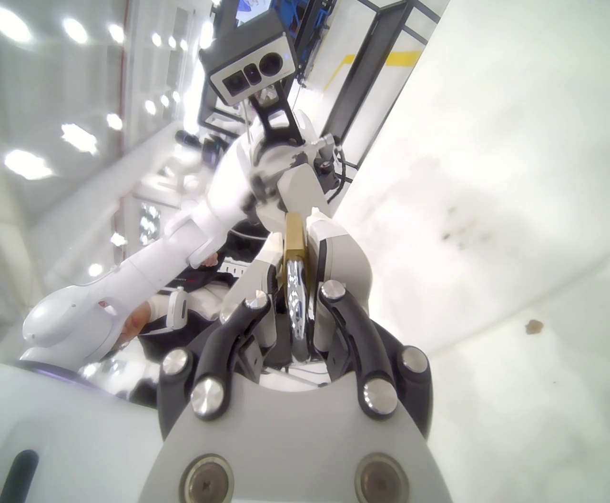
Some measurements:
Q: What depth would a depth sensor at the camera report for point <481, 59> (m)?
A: 0.3
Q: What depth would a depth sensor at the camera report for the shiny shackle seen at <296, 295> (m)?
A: 0.1
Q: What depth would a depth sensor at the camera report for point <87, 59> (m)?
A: 3.0
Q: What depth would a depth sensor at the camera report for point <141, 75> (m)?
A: 4.0
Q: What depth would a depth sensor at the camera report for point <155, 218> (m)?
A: 4.8
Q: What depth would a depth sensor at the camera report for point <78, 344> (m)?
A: 0.3
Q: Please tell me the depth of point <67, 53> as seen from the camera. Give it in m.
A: 2.7
